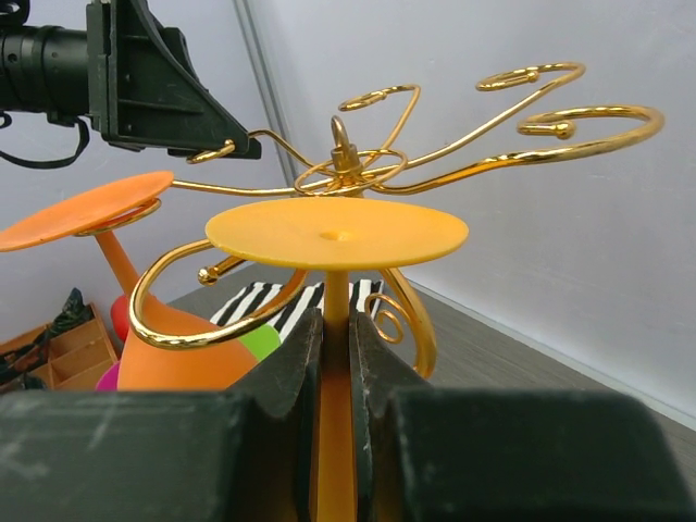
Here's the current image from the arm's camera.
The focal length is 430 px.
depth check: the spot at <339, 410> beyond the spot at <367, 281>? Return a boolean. False
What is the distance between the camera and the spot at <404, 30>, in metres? 0.524m
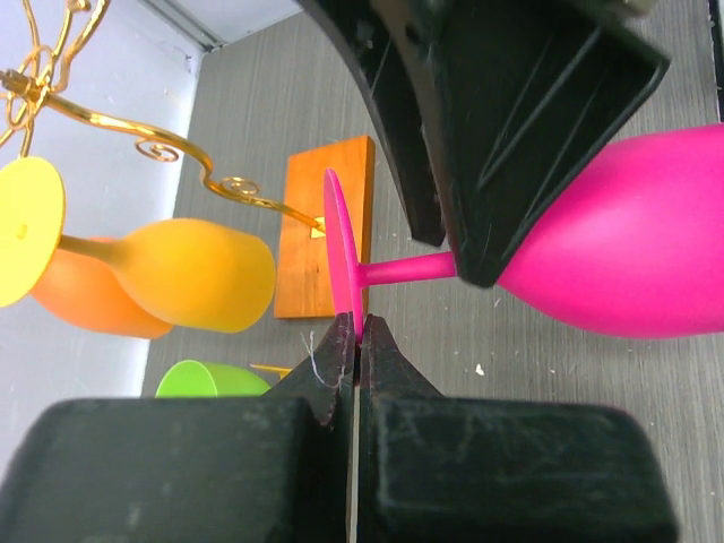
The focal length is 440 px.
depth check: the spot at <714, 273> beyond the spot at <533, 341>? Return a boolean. False
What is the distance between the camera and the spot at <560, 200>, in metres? 0.144m
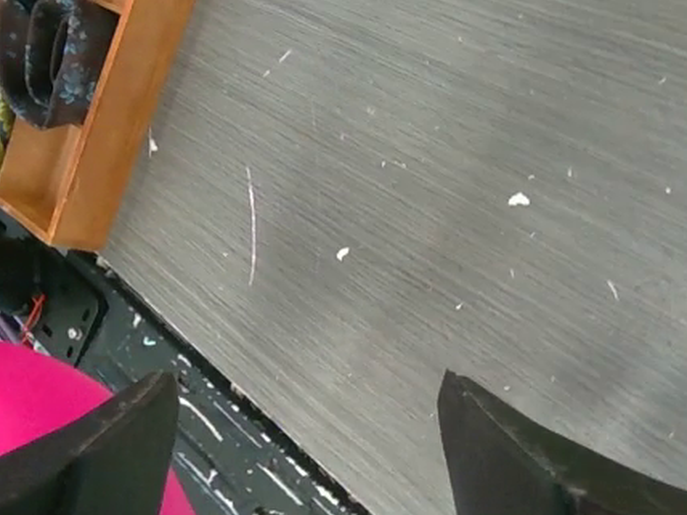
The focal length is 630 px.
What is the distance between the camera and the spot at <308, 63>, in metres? 0.409m
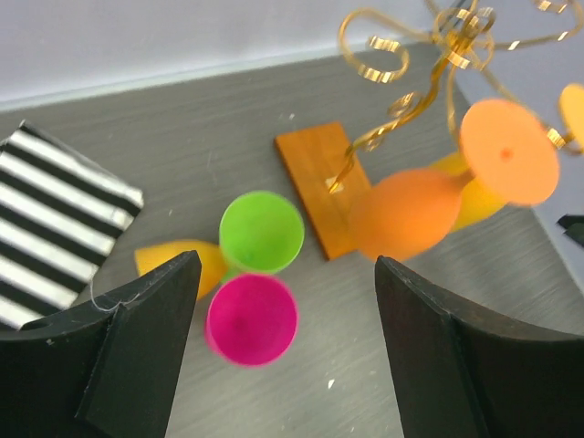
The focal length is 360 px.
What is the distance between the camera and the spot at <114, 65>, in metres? 0.523m
